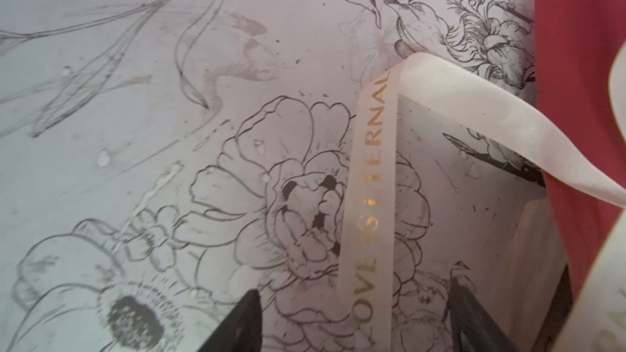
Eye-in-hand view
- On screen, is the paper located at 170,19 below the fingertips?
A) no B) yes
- A
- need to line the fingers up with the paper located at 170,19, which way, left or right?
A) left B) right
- A
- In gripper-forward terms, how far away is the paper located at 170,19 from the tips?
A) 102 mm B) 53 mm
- A
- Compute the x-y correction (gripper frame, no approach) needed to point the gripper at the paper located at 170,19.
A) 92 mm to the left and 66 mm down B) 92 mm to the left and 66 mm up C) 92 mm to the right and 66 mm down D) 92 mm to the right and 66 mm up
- B
